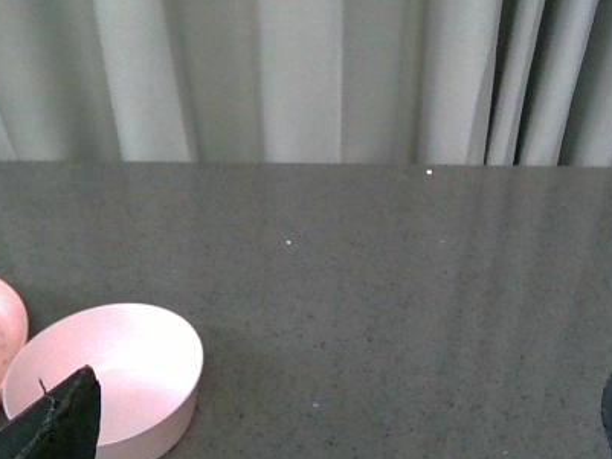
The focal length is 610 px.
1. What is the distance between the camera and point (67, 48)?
I'd say 69.3 cm.
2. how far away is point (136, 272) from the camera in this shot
It's about 53.2 cm away.
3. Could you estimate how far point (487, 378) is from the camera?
42.2 cm, roughly.
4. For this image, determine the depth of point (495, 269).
Depth: 53.6 cm.
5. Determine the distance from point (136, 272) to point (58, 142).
Just about 29.1 cm.
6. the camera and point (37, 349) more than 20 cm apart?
yep
